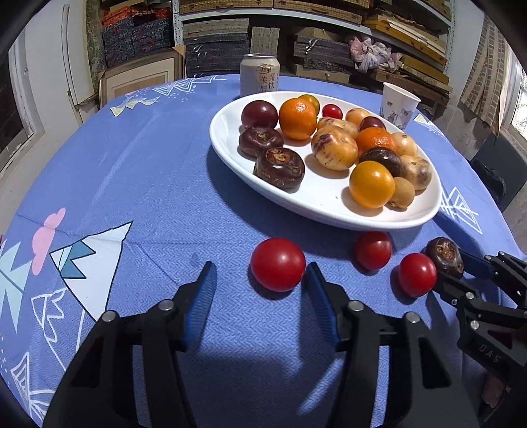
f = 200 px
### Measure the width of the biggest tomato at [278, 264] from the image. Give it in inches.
Around 1.2 in.

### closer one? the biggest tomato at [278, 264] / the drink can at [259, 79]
The biggest tomato.

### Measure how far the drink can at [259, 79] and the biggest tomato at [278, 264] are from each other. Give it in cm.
Around 28.8 cm.

